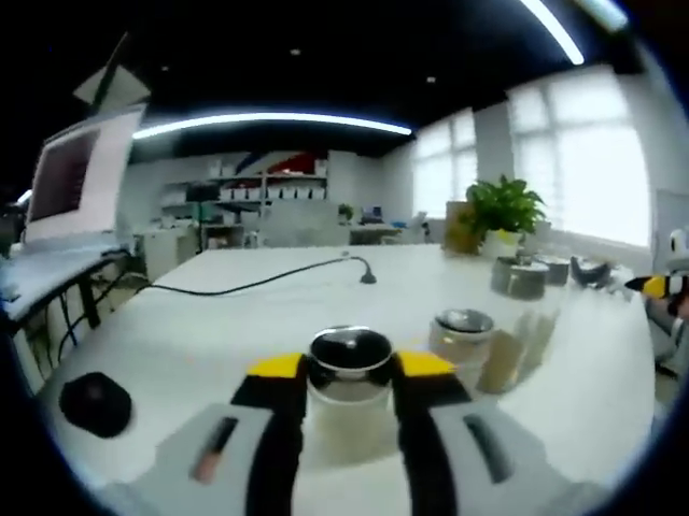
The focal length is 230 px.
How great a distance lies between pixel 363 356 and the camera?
3.80 inches

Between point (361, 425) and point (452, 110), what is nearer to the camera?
point (361, 425)

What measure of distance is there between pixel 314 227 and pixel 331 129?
4047 millimetres

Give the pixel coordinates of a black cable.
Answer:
(257, 283)

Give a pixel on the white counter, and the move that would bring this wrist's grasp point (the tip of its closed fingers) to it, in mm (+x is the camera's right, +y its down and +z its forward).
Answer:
(214, 324), offset (-194, 49, 148)

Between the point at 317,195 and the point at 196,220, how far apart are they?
8.899ft

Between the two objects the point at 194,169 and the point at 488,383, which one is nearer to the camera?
the point at 488,383

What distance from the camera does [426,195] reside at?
3.86 meters

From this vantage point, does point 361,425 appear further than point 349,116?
No

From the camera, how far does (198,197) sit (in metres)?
2.91

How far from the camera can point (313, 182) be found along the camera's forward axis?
5006 millimetres

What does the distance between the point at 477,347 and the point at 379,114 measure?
435.2cm

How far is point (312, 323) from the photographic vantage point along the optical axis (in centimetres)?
31.0

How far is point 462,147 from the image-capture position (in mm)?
2857

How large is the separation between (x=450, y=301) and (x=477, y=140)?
124.15 inches

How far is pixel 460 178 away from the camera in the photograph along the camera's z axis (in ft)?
9.89

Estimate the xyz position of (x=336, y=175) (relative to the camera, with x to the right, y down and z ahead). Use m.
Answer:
(-0.339, -1.904, 5.138)

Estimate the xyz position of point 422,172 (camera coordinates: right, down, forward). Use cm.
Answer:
(137.5, -158.6, 394.5)

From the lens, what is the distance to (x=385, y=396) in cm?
9.7
